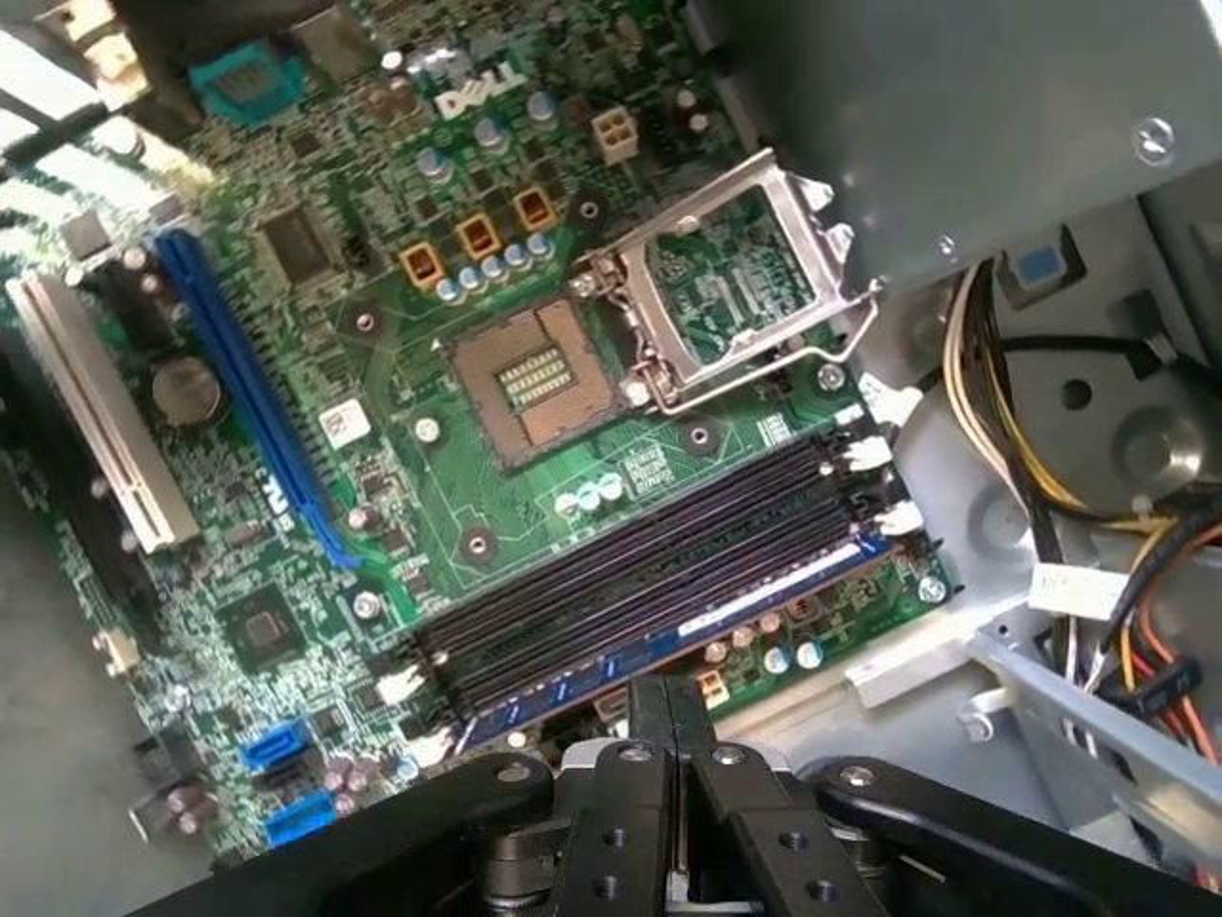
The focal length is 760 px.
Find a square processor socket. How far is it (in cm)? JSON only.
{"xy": [527, 367], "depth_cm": 22.5}
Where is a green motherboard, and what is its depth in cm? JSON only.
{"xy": [396, 224], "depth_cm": 22.4}
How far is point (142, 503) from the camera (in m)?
0.214
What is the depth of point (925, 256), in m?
0.170
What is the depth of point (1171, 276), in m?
0.234
